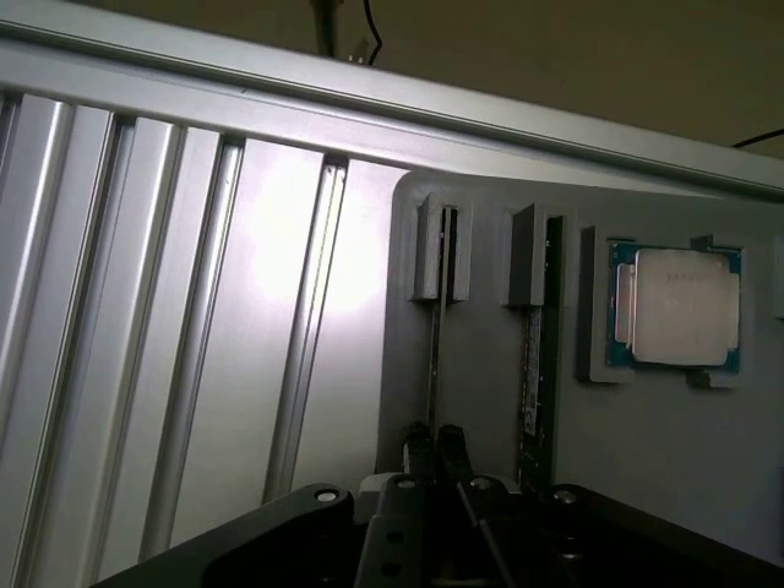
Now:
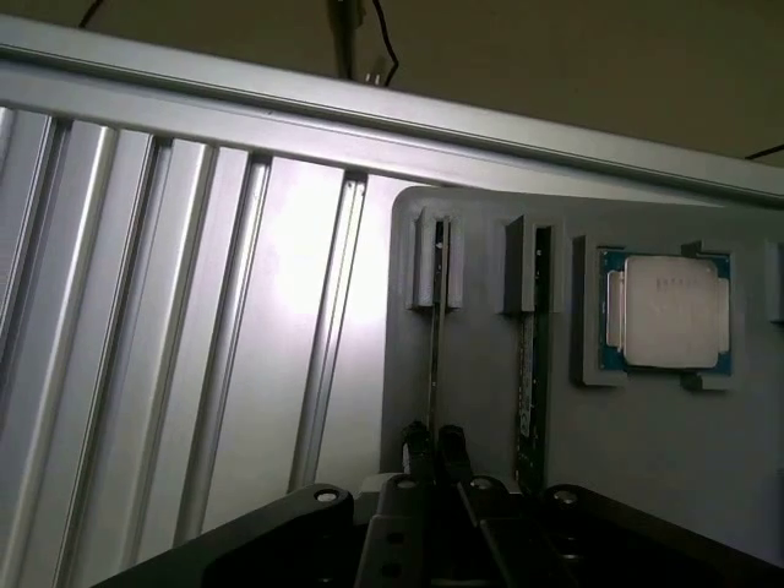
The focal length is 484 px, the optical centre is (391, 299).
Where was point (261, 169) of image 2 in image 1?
[234, 152]
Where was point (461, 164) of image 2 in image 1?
[453, 149]
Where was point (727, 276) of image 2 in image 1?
[737, 271]
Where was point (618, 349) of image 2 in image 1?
[626, 345]
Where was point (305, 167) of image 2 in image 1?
[282, 150]
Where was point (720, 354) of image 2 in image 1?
[729, 351]
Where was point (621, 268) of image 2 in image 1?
[632, 262]
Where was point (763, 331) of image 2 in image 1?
[769, 328]
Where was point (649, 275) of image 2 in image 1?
[660, 269]
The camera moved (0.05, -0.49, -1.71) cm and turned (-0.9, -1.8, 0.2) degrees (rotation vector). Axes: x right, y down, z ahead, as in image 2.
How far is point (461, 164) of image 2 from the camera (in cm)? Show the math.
Same point in image 1: (453, 149)
Lens distortion: small
With the camera's turn undone = (453, 149) rotated by (0.9, 1.8, -0.2) degrees = (468, 140)
Parallax in y = 140 − 164 = -24 px
Pixels from centre = 140 − 299 = -159 px
Depth = (focal length × move down − pixels from centre × move ahead) ÷ parallax = (484 × (-0.49) − (-159) × (-1.71)) ÷ (-24) = (-237.16 − 271.89) ÷ (-24) = -509.05 ÷ (-24) = 21.2 cm
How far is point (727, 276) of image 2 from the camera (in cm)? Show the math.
Same point in image 1: (737, 271)
Lens distortion: small
With the camera's turn undone = (737, 271) rotated by (0.9, 1.8, -0.2) degrees = (761, 261)
Parallax in x = 761 − 727 = 34 px
Pixels from centre = 761 − 391 = 370 px
Depth = (focal length × move right − pixels from centre × move ahead) ÷ parallax = (484 × 0.05 − 370 × (-1.71)) ÷ 34 = (24.2 − (-632.7)) ÷ 34 = 656.9 ÷ 34 = 19.3 cm
